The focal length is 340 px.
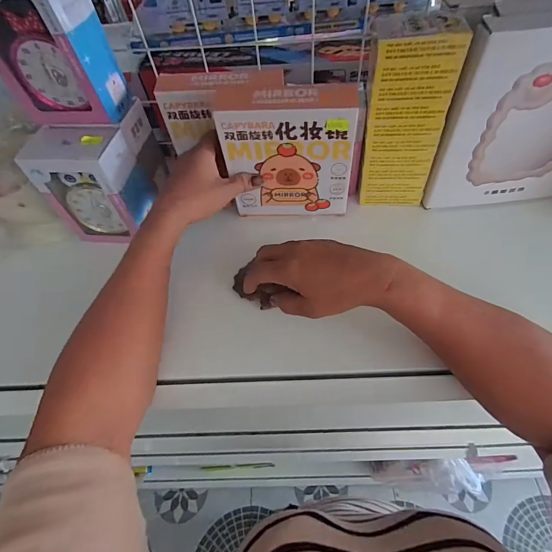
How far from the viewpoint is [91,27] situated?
312 millimetres

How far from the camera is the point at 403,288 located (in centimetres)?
27.1

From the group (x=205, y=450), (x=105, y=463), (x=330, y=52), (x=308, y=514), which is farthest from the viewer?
(x=205, y=450)

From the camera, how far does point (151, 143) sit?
42.8 centimetres

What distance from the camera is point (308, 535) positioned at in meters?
0.268

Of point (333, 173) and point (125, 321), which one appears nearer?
point (125, 321)

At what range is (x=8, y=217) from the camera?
0.401 m

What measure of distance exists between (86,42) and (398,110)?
30.6 centimetres

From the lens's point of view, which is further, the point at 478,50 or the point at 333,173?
the point at 333,173

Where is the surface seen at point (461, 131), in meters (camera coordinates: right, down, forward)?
(0.197, -0.153, 0.341)

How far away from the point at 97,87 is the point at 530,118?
0.436 metres

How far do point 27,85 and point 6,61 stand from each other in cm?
2.5

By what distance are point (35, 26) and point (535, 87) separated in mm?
461

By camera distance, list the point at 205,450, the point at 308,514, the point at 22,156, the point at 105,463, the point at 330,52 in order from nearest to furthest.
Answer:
1. the point at 105,463
2. the point at 308,514
3. the point at 22,156
4. the point at 330,52
5. the point at 205,450

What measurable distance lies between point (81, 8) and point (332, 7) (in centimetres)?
32.0

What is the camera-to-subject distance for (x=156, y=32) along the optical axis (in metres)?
0.431

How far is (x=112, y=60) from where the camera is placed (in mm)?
344

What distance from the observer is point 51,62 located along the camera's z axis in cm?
32.2

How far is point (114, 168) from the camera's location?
1.162 ft

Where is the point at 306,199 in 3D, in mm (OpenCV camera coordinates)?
(39, -96, 410)

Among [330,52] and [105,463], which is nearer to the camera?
[105,463]

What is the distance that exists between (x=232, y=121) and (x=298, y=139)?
6.8 cm

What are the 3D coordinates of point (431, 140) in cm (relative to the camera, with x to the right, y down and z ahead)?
(17.1, -14.9, 35.5)
